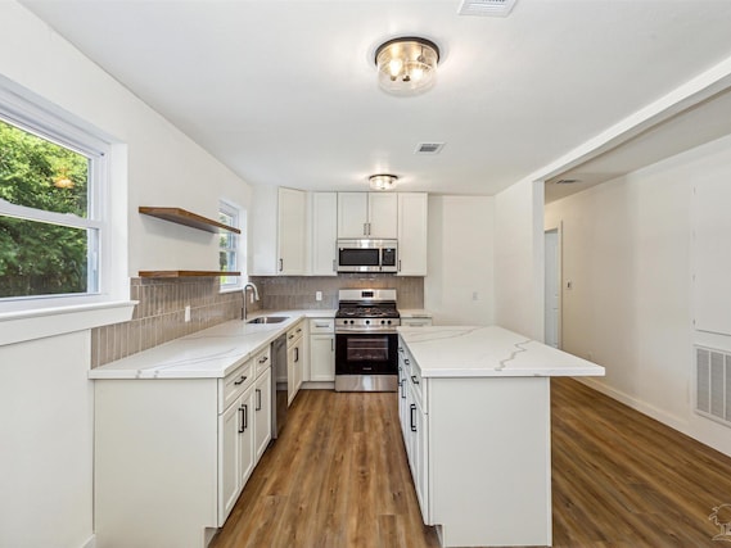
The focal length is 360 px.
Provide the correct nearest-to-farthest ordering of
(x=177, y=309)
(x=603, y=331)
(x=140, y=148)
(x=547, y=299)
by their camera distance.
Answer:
(x=140, y=148) < (x=177, y=309) < (x=603, y=331) < (x=547, y=299)

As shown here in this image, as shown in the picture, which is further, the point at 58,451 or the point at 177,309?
the point at 177,309

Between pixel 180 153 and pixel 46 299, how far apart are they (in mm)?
1371

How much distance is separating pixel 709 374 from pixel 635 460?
0.96 meters

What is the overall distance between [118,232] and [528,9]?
7.22 ft

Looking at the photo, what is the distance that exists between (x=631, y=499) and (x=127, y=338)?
10.1 ft

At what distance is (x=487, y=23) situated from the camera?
1437mm

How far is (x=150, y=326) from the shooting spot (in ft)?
7.31

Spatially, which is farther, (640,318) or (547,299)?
(547,299)

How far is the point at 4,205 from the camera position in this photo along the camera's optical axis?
54.6 inches

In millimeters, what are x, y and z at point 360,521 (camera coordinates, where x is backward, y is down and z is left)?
(-1957, 1358, 25)

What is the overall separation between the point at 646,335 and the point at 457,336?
2.22 m

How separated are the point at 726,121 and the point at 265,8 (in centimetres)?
304

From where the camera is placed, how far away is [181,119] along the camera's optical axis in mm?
2376

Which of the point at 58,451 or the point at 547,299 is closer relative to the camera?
the point at 58,451

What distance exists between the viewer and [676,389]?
3070 mm

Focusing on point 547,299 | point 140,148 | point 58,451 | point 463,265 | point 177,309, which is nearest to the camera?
point 58,451

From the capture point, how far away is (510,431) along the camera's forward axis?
5.80 feet

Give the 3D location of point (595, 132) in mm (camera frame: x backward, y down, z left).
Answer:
(-2557, -1021, -1665)

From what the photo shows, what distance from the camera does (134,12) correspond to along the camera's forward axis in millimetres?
1397

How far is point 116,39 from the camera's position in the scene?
156cm

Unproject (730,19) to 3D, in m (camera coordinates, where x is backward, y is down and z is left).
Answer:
(-1.40, -1.01, -1.45)

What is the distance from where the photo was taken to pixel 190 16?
4.63ft
